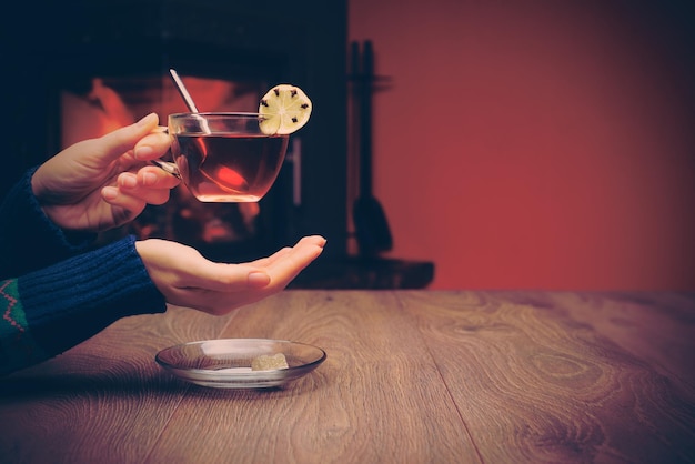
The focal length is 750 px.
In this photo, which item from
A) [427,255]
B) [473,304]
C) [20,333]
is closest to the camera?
[20,333]

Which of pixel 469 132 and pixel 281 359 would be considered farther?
pixel 469 132

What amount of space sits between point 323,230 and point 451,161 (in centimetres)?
64

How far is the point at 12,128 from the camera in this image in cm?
274

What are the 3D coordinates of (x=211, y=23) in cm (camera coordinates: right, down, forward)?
(-51, -78, 282)

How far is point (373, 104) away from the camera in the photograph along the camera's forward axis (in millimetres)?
3410

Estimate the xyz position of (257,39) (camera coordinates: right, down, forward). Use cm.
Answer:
(-35, -75, 295)

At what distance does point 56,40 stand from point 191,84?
51cm

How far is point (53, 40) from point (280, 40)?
85 cm

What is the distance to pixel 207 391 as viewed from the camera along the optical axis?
2.27 feet

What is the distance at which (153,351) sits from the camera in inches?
34.0

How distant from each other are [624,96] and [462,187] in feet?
2.55

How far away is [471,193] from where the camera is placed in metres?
3.34

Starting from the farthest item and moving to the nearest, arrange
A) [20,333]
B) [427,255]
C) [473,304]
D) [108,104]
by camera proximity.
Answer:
[427,255], [108,104], [473,304], [20,333]

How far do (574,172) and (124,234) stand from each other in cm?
188

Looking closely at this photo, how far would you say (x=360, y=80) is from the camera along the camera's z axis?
3283mm

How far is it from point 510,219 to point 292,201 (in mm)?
969

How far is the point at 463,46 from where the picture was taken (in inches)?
130

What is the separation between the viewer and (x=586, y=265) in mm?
3289

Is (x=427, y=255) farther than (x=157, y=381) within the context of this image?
Yes

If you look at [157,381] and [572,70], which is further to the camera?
[572,70]

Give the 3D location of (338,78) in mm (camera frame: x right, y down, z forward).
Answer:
(-42, -680, 3340)

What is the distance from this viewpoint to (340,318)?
1075 mm
